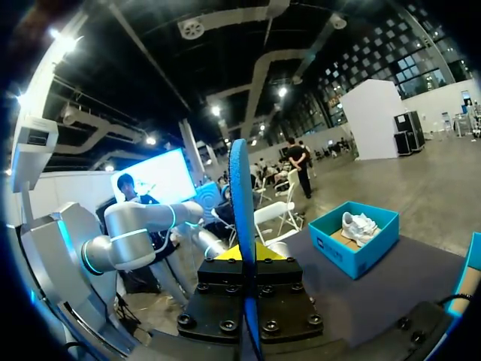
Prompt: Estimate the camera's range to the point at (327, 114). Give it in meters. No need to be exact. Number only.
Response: 6.07

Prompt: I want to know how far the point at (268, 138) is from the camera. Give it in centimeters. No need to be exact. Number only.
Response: 679

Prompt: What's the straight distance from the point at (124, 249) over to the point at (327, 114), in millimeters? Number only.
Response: 7715

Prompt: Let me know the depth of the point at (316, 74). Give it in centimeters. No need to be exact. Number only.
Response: 514

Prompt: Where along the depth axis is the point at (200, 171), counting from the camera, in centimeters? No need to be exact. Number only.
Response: 549

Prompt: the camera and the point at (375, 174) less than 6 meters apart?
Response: yes

